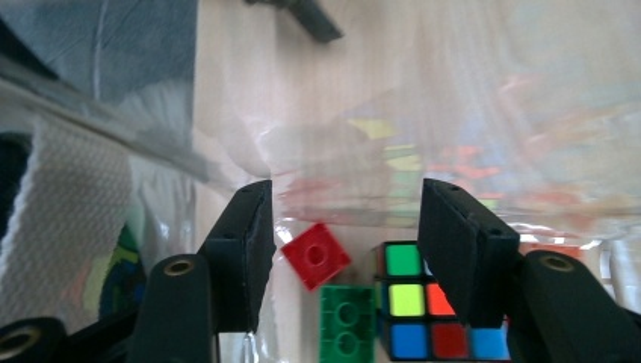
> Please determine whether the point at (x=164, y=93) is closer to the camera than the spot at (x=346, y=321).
no
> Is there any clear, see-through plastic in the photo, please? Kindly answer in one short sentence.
Yes, there is clear plastic in the photo.
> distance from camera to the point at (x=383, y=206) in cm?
approximately 22.4 cm
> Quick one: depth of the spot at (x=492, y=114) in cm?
approximately 23.4 cm
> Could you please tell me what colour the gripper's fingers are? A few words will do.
Black.
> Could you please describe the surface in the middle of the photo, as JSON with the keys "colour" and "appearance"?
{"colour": "light beige", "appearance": "pale wood-like surface"}
